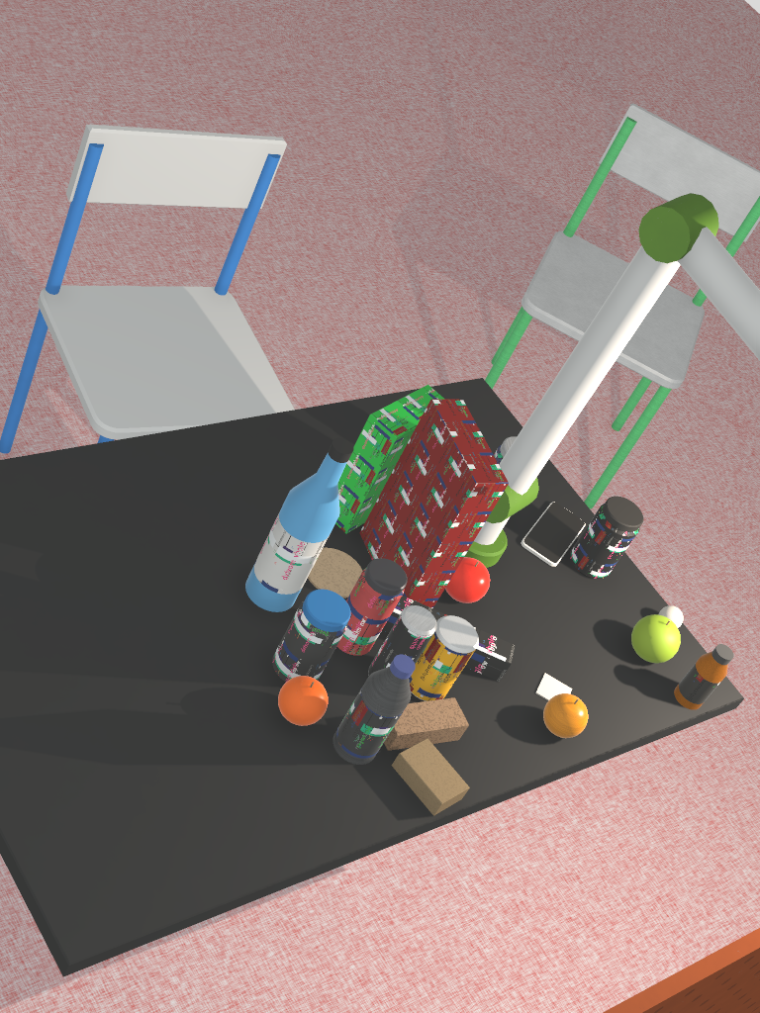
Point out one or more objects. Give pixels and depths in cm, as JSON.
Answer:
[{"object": "tile", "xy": [551, 688], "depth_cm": 236.9}, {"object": "bottle", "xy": [299, 534], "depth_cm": 216.3}]

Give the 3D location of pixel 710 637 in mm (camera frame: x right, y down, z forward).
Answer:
(820, 326, 3956)

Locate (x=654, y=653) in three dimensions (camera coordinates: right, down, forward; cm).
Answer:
(42.3, 22.6, 245.2)

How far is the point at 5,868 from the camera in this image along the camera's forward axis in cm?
279.9

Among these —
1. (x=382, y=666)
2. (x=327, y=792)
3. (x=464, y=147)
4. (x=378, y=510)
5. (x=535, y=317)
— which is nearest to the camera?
(x=327, y=792)

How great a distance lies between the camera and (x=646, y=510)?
422.1 cm

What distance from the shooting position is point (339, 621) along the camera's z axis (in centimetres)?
211.0

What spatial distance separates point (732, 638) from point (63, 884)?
97.67 inches

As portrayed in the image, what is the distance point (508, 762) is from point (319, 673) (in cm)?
30.1

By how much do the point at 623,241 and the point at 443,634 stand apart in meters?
3.250

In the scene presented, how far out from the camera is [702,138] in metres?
5.958

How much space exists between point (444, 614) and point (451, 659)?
14.9cm

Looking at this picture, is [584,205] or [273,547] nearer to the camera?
[273,547]

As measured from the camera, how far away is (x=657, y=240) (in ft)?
6.826

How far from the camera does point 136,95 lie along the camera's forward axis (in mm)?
4700

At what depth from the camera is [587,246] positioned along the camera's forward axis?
412.9cm

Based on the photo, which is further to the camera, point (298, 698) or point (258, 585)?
point (258, 585)

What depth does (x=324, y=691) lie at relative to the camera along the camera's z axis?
2123 millimetres
